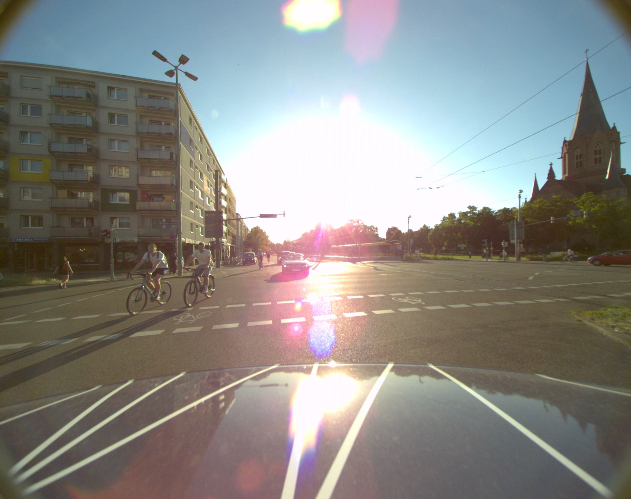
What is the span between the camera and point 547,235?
181 feet

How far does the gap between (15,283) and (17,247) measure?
640 inches

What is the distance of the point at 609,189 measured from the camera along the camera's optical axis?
66.1 m

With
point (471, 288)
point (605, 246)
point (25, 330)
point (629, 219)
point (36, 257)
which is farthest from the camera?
point (605, 246)

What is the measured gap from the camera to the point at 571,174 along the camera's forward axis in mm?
78710

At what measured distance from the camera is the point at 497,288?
8890mm

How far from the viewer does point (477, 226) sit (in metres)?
77.2

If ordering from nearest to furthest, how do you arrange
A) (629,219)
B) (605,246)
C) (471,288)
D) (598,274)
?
1. (471,288)
2. (598,274)
3. (629,219)
4. (605,246)

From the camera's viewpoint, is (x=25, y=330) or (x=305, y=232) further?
(x=305, y=232)

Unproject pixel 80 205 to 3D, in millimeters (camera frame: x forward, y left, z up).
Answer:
(22314, 23772, 4638)

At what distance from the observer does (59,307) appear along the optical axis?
725 cm

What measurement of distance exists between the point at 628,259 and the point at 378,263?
67.3 ft

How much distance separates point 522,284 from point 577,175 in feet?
357

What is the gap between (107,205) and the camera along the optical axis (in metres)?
23.7

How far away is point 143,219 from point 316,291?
84.5 ft

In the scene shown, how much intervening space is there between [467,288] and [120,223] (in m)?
31.6

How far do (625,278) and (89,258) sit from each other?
44.2 m

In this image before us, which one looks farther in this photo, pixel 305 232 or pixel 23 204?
pixel 305 232

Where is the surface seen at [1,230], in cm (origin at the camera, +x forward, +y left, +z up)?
(2114, 3009, 206)

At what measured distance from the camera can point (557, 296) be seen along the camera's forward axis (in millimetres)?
7164

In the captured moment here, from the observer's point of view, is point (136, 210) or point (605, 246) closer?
point (136, 210)

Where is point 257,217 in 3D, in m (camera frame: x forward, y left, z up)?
(27.01, 7.16, 4.14)

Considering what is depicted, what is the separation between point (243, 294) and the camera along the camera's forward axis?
8485mm
